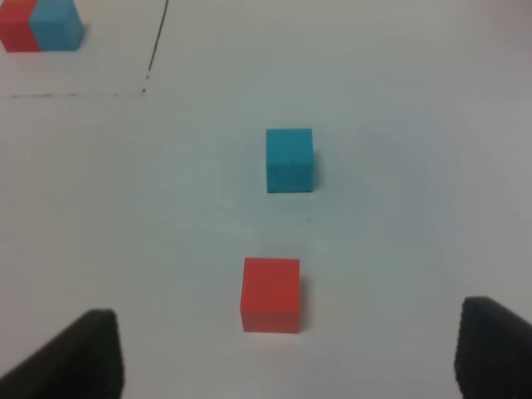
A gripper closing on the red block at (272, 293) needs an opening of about 0.039 m.
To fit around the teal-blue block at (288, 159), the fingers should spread 0.037 m.
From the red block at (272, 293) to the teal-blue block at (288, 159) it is 0.118 m.
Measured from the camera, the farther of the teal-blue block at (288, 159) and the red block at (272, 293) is the teal-blue block.
